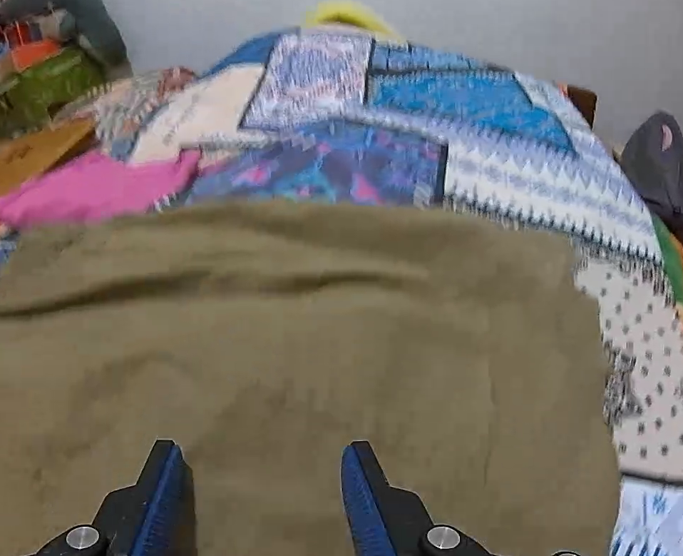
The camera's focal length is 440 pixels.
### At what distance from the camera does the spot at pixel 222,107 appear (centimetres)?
62 cm

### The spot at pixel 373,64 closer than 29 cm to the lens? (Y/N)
N

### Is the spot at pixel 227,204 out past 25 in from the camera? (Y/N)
N

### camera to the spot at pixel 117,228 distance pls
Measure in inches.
10 in

